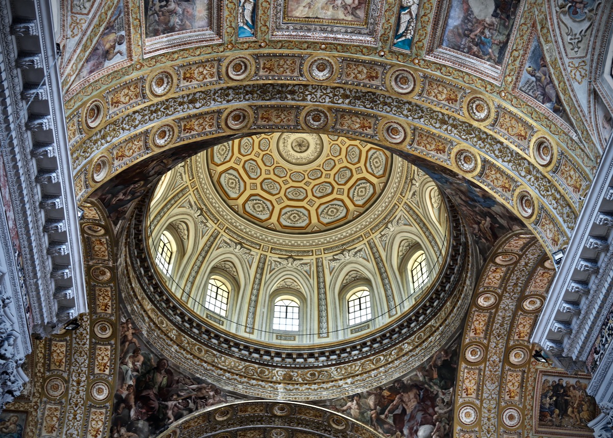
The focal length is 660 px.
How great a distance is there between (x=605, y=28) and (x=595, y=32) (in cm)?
17

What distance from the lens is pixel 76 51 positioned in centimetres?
1188

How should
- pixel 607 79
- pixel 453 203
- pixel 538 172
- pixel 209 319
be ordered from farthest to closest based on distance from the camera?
pixel 209 319, pixel 453 203, pixel 538 172, pixel 607 79

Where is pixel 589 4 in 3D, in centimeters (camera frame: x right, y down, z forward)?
(508, -386, 1184)

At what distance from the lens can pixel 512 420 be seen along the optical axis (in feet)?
65.0

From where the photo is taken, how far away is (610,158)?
10.8 meters

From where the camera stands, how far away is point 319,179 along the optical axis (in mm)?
27016

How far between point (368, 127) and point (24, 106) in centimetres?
819

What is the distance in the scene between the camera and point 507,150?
14461 mm

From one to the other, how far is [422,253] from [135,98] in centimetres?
1281

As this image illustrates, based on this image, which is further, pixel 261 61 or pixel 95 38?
pixel 261 61

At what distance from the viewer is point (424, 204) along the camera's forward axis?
2300 centimetres

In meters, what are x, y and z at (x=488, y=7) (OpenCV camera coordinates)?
(3.69, -4.29, 13.38)

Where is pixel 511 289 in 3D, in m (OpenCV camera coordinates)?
(5.87, 2.02, 18.86)

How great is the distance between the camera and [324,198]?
27.1m

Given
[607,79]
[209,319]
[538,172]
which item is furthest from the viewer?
[209,319]

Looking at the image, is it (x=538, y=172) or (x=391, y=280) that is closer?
(x=538, y=172)

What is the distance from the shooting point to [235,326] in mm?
23500

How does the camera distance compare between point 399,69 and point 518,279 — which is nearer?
point 399,69

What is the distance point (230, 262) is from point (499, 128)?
44.3ft

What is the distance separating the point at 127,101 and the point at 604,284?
9.90 metres

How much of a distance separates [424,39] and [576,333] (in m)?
6.75

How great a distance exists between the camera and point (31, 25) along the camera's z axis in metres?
9.31
